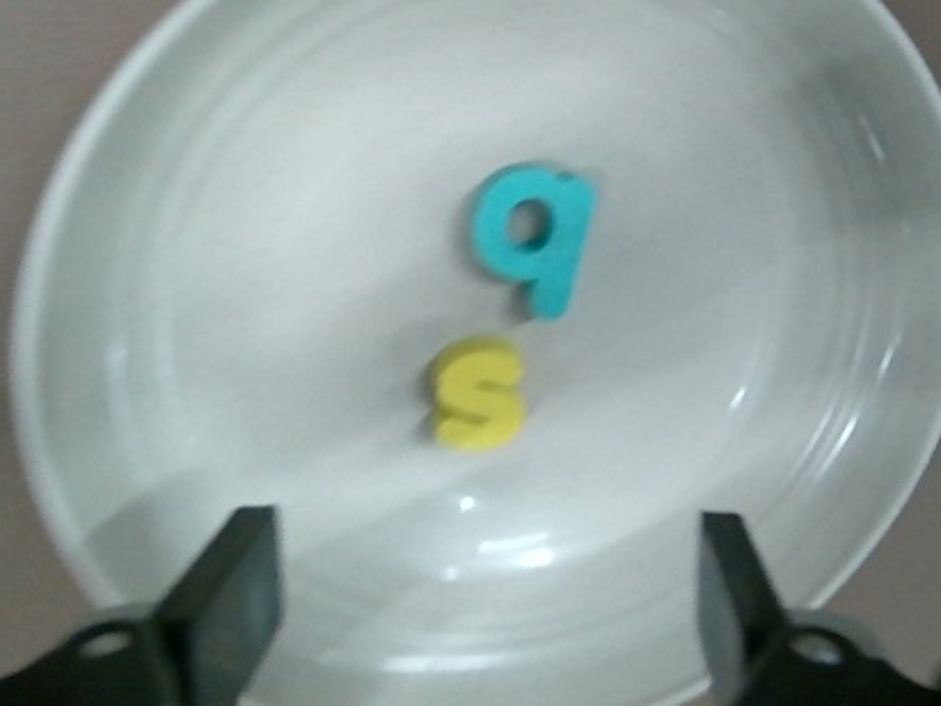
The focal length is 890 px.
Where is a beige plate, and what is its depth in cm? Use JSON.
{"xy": [227, 129], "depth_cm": 17.0}
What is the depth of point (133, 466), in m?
0.18
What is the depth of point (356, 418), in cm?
19.8
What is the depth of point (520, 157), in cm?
18.9
